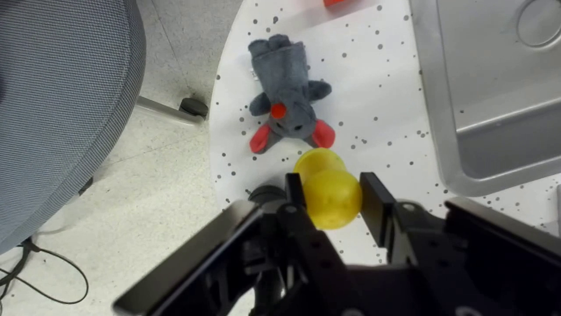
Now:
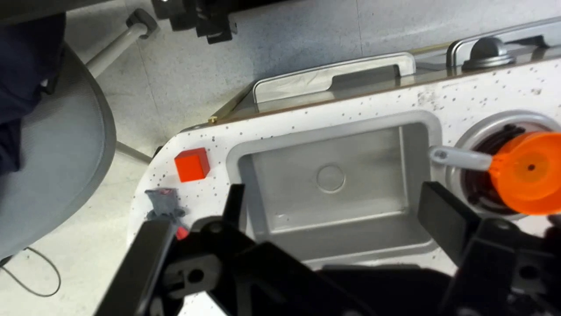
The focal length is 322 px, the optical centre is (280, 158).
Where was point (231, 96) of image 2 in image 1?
hidden
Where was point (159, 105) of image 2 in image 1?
[176, 45]
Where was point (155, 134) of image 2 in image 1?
[176, 86]
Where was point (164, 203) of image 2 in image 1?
[291, 64]
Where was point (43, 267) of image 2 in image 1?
[64, 271]
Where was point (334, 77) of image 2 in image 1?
out of view
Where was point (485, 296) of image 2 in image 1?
on the gripper
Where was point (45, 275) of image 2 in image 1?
[69, 280]
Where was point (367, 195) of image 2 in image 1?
out of view
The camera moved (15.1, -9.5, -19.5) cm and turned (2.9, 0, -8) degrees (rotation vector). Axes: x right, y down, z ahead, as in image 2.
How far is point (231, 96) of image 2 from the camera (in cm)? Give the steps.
Match in image 1: hidden, so can't triangulate
Estimated depth ≈ 91.6 cm
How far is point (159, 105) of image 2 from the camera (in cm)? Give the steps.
Match in image 1: (176, 45)
Lens distortion: small
Without the rotation = (176, 45) rotated by (-2.9, 0, 8) degrees = (193, 50)
Parallax in y = 50 - 105 = -55 px
Pixels from centre = 50 - 158 = -108 px
Depth = (focal length * move down - pixels from centre * move ahead) / parallax = (322 * (-9.5) - (-108) * (-19.5)) / (-55) = (-3059 - 2106) / (-55) = -5165 / (-55) = 93.9 cm
